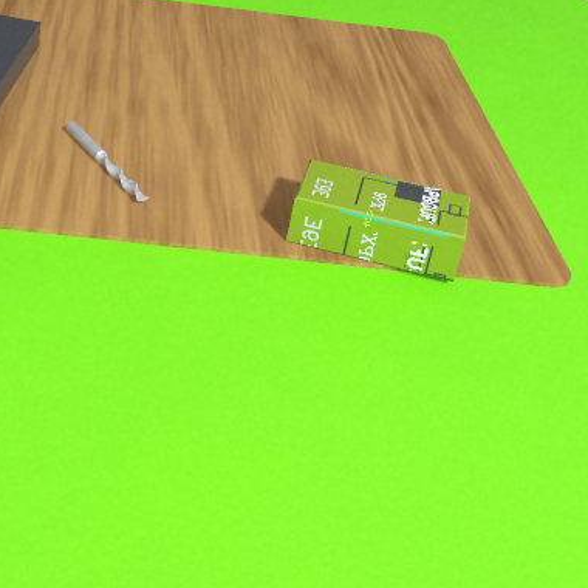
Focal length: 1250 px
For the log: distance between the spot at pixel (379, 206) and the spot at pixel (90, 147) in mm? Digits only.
128

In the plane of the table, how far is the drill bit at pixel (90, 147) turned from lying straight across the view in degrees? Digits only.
56

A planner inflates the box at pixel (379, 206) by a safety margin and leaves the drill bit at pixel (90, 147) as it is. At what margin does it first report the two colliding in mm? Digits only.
58

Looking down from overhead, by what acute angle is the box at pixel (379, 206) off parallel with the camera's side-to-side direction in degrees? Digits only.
10

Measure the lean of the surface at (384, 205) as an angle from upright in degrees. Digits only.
90

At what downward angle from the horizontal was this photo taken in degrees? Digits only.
31

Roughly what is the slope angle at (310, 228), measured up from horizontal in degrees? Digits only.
90

